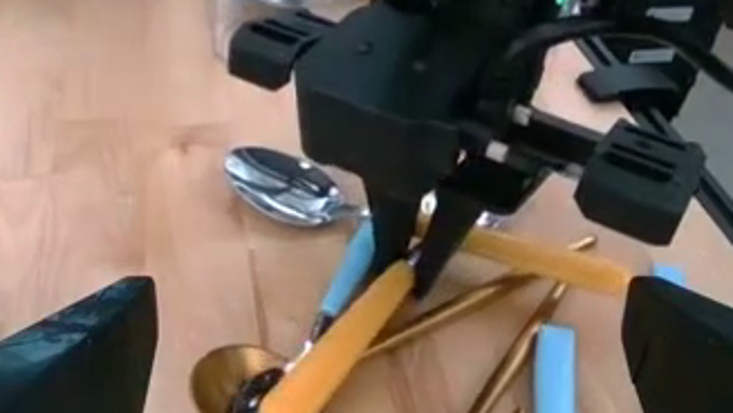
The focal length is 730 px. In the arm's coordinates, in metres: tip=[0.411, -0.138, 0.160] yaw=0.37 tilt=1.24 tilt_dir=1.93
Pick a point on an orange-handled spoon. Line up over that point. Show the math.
Orange-handled spoon: at (337, 351)
Spot straight below the gripper: below the picture
Error right in the picture ≈ 0.002 m
Error up in the picture ≈ 0.097 m
Picture right, in the arm's axes = (cos(yaw), sin(yaw)) = (cos(0.37), sin(0.37)) = (0.932, 0.362)
Picture up, in the arm's axes = (-sin(yaw), cos(yaw)) = (-0.362, 0.932)
Move = error right * picture right + error up * picture up = 0.002 * (0.932, 0.362) + 0.097 * (-0.362, 0.932) = (-0.033, 0.091) m
Target = tip + move = (0.411, -0.138) + (-0.033, 0.091) = (0.378, -0.047) m
Length of the move = sqrt((-0.033)^2 + 0.091^2) = 0.097 m
Lined up before moving (within 0.02 m)? 0.097 >= 0.02, so no
